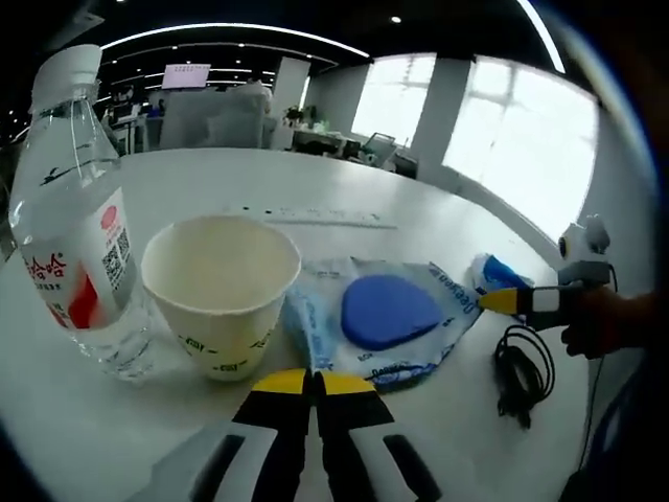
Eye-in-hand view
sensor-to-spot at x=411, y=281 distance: 23.6 centimeters
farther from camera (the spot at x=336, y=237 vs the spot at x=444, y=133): The spot at x=444, y=133
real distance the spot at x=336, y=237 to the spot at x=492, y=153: 257.0 centimeters
